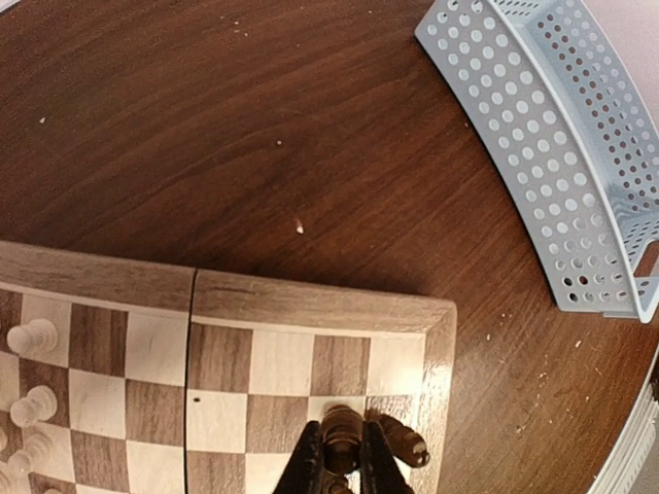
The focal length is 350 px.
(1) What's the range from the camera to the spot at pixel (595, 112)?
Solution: about 29.2 centimeters
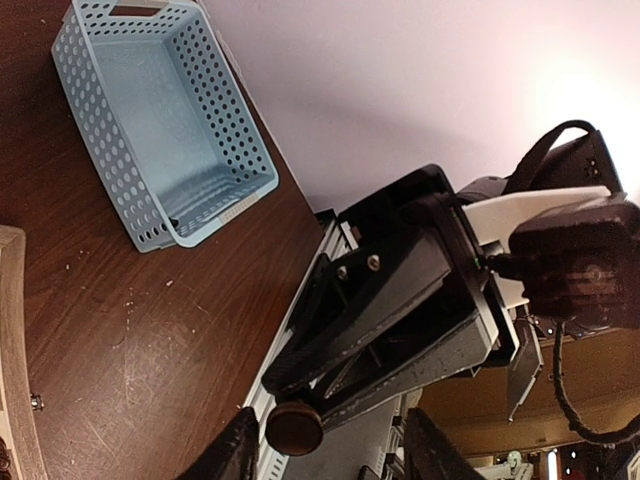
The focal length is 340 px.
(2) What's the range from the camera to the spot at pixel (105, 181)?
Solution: about 29.1 centimeters
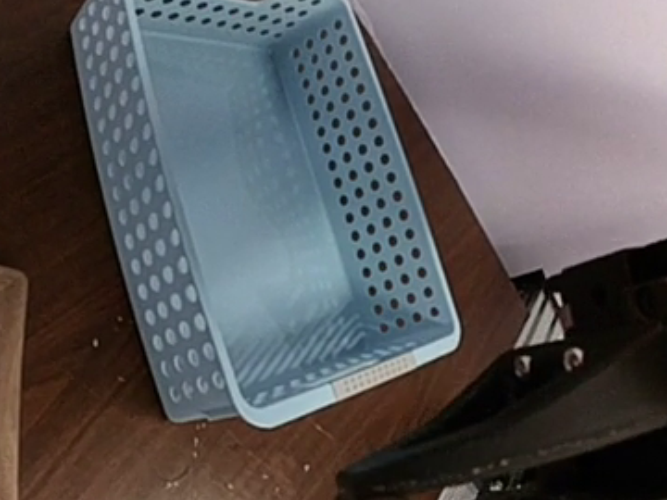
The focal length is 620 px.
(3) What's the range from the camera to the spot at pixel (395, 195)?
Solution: about 46.0 centimeters
